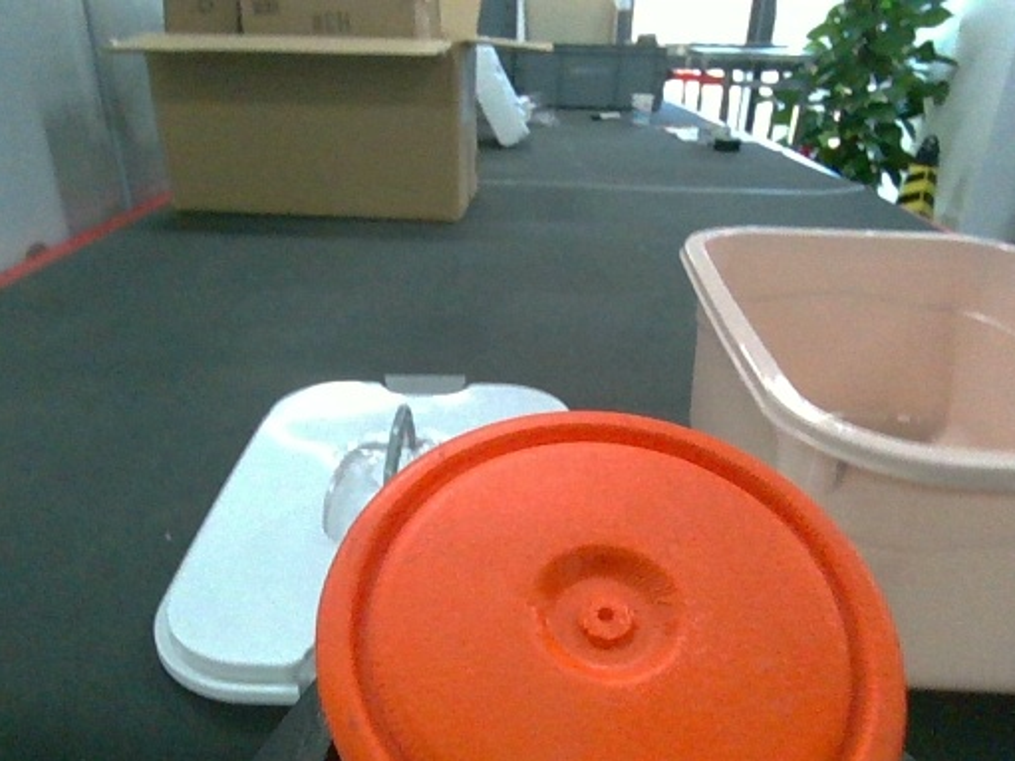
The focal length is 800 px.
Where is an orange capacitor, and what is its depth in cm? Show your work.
Position in the image: (608, 666)
Opposite edges: (316, 682), (904, 682)
Size in pixels = 904 − 316 = 588 px
Actual size ≈ 4.7 cm
Distance from the camera = focal length × actual size ÷ size in pixels = 800 × 4.7 ÷ 588 = 6.4 cm
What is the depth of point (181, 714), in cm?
37.9
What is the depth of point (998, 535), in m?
0.30
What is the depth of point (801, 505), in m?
0.07
